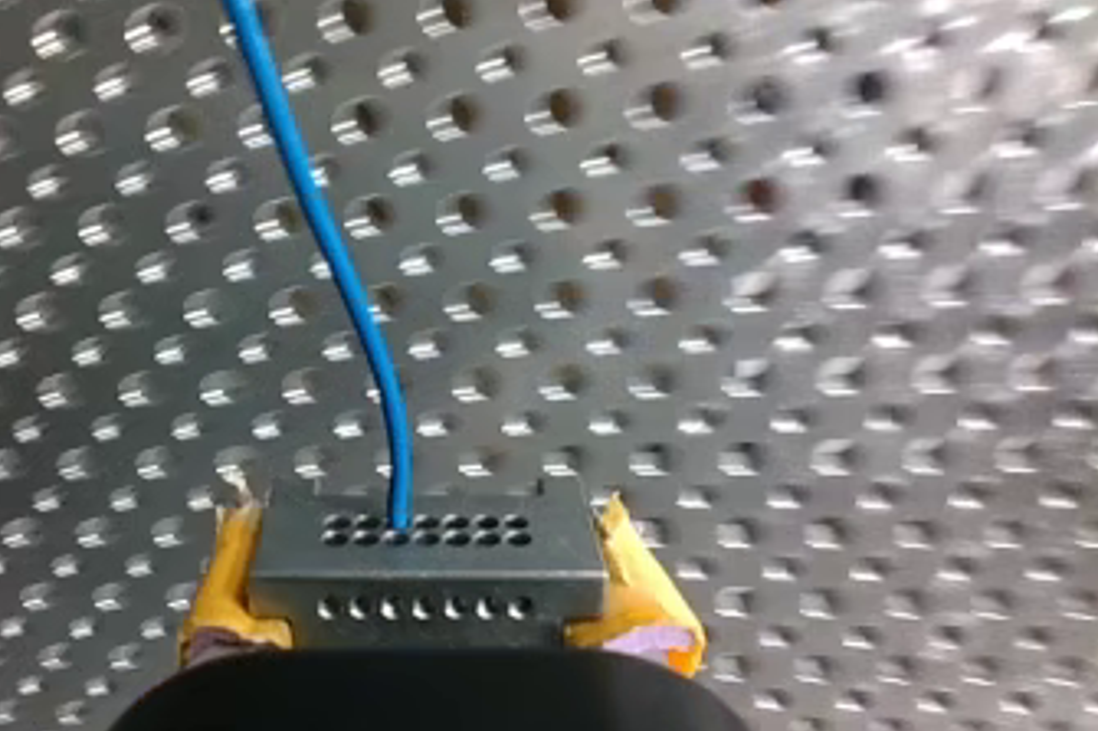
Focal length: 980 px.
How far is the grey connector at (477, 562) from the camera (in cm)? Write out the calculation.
True size ≈ 4.1 cm
Edges: (253, 565), (601, 561)
Size in pixels = sqrt((601 - 253)^2 + (565 - 561)^2) = 348 px
Distance from the camera = focal length * true size / size in pixels = 980 * 4.1 / 348 = 11.5 cm
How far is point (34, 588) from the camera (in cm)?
26.7
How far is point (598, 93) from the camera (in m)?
0.199
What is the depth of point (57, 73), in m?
0.207
